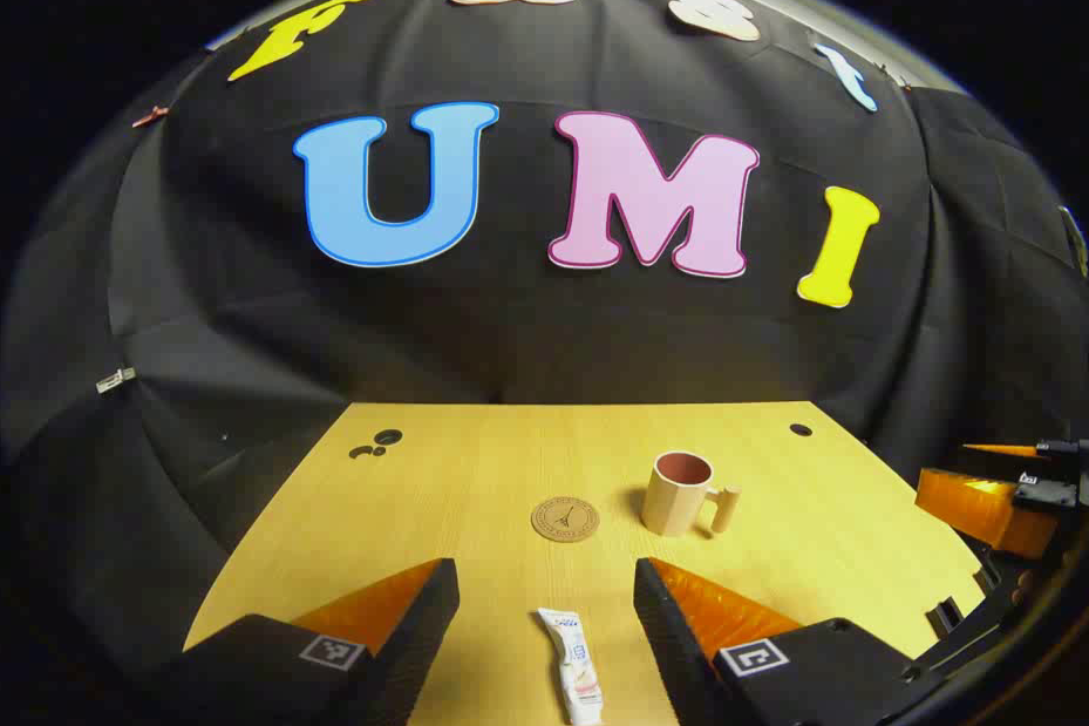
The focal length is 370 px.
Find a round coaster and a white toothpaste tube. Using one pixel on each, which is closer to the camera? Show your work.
Round coaster: pixel (567, 521), depth ~ 48.4 cm
White toothpaste tube: pixel (578, 670), depth ~ 26.4 cm
Depths: 26.4 < 48.4
Closer to the camera: white toothpaste tube
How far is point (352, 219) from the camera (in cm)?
46.1
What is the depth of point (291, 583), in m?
0.323
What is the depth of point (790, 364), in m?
0.719
